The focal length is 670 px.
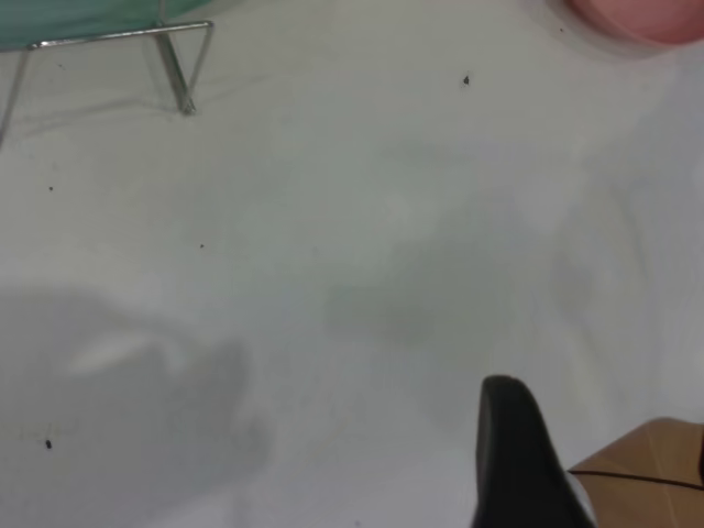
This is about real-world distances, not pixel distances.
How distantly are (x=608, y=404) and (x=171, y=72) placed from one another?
12.48 inches

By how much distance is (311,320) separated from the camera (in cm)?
33.9

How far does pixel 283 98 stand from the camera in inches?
13.35

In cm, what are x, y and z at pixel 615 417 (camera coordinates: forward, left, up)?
(42.3, -15.9, -9.1)

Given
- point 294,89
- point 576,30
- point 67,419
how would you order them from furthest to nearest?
point 576,30, point 294,89, point 67,419

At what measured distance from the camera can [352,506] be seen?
34.3cm

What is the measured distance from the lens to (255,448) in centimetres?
32.3

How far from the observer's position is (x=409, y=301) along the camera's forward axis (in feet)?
1.195

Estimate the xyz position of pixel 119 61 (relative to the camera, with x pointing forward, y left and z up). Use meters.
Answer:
(0.308, 0.109, 0.096)

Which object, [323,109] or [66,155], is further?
[323,109]

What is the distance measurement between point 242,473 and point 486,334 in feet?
0.509

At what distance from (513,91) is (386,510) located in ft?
0.814

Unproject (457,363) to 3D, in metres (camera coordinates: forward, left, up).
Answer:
(0.375, -0.054, -0.051)

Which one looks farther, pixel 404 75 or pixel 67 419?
pixel 404 75

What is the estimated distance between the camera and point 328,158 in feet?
1.141

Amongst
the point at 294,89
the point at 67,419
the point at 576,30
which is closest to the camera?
the point at 67,419

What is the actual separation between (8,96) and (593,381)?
13.75 inches

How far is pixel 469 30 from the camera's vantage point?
388 millimetres

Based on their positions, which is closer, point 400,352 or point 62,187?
point 62,187

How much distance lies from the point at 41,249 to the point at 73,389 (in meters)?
0.061

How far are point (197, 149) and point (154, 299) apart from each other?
0.074m

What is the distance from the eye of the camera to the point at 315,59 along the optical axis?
13.69 inches

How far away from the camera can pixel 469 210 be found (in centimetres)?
38.3
